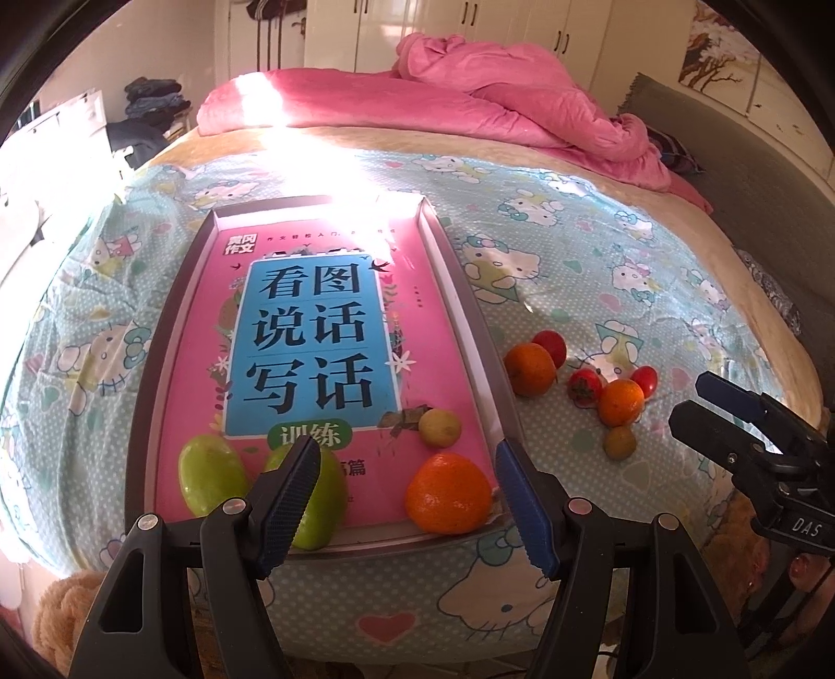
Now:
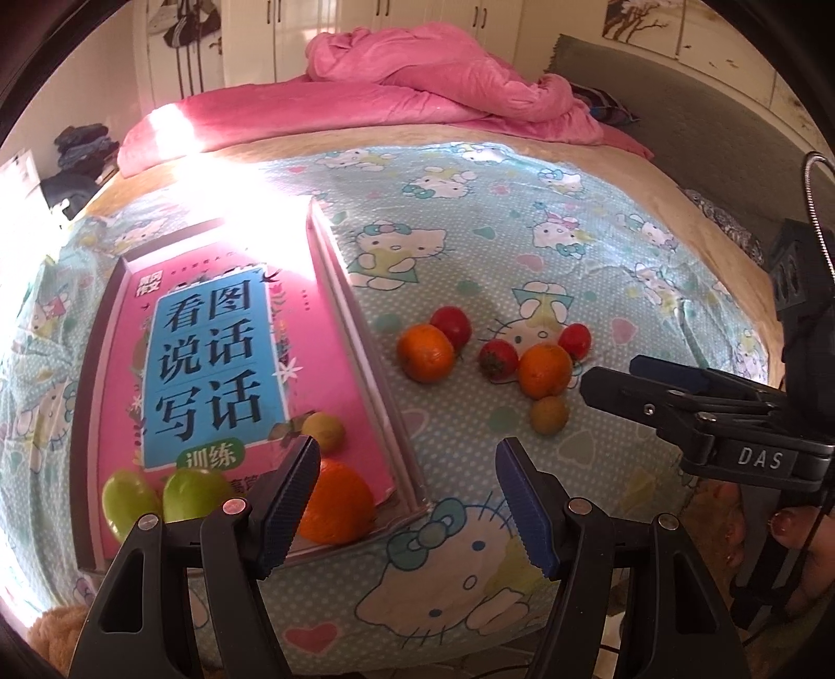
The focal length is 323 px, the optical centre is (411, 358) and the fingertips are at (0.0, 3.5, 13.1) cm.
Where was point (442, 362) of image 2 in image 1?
[546, 380]
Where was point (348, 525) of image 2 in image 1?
[474, 517]
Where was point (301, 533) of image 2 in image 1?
[418, 522]
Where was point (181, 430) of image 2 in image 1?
[278, 402]
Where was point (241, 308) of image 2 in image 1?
[350, 291]
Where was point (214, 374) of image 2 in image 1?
[320, 351]
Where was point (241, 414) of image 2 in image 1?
[350, 397]
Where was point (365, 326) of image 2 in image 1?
[484, 333]
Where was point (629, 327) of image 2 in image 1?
[685, 377]
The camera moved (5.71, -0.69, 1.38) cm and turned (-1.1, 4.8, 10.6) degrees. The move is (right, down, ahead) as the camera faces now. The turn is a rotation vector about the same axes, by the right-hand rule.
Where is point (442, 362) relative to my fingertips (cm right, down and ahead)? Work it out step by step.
In image 1: (546, 380)
Lens distortion: too large to triangulate
Depth ≈ 20.2 cm
Right of the camera = (x − centre x) × depth ÷ focal length = (442 − 411) × 20.2 ÷ 323 = 1.9 cm
Down from the camera = (y − centre y) × depth ÷ focal length = (362 − 358) × 20.2 ÷ 323 = 0.3 cm
From the fingertips = (right, down, depth) − fingertips = (1.9, 0.3, 20.2) − (0.0, 3.5, 13.1) = (1.9, -3.2, 7.1) cm
If I closed now, would that point be between the fingertips? no
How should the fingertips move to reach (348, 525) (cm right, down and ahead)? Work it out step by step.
In image 1: (474, 517)
Lens distortion: too large to triangulate
Depth ≈ 12.4 cm
Right of the camera ≈ -2.7 cm
Down from the camera ≈ 7.2 cm
From the fingertips = (right, down, depth) − fingertips = (-2.7, 7.2, 12.4) − (0.0, 3.5, 13.1) = (-2.7, 3.7, -0.7) cm
If I closed now, would that point be between the fingertips? no
